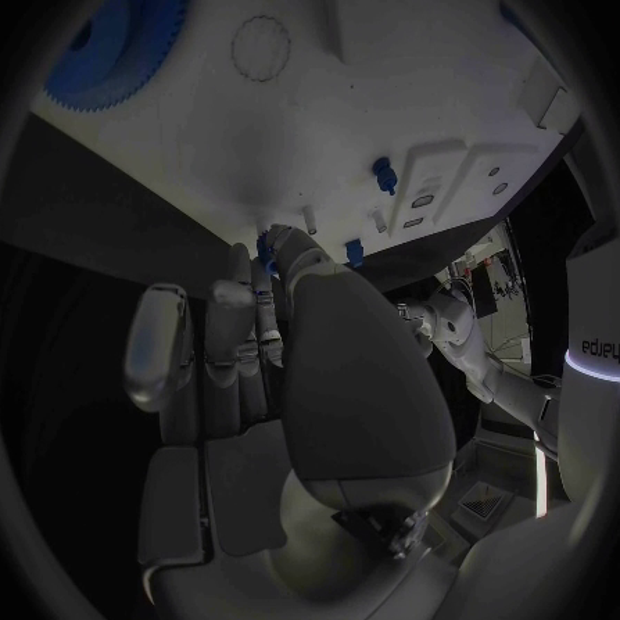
Prompt: The surface at (415, 199) or the surface at (222, 113): which one is nearer the camera? Tell me briefly.
Response: The surface at (222, 113), it seems.

Prompt: The surface at (250, 193) or the surface at (452, 229): which one is nearer the camera? Tell me briefly.
Response: The surface at (250, 193), it seems.

Prompt: So how far away from us is the surface at (298, 181) in this picture? Tell me briefly.
Response: 0.117 m.

